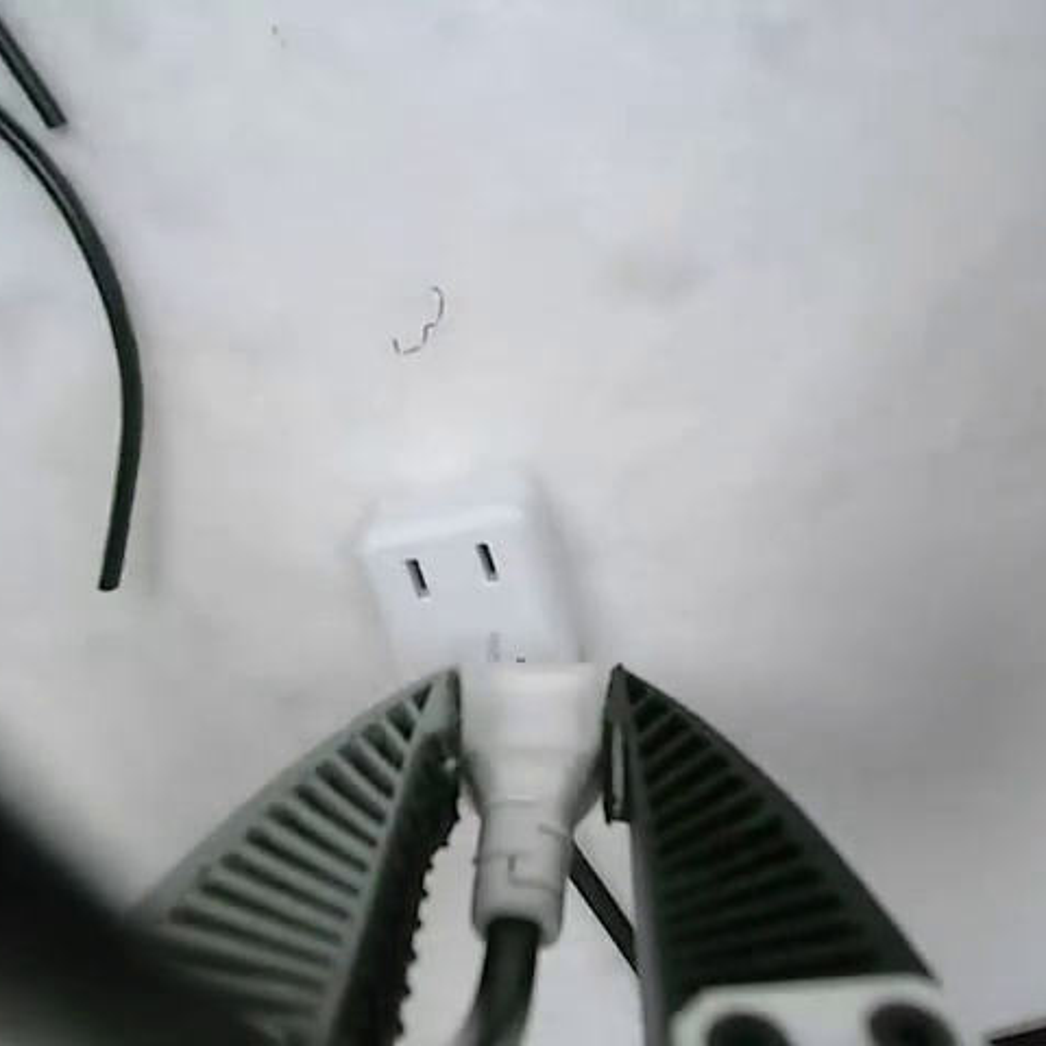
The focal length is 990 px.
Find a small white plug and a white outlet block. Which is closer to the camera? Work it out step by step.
Small white plug: at (530, 718), depth ≈ 12.9 cm
White outlet block: at (463, 565), depth ≈ 16.5 cm
Compare the depths: 12.9 < 16.5
Closer: small white plug
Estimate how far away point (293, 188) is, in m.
0.151
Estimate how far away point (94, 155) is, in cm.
14.9
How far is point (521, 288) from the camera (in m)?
0.158
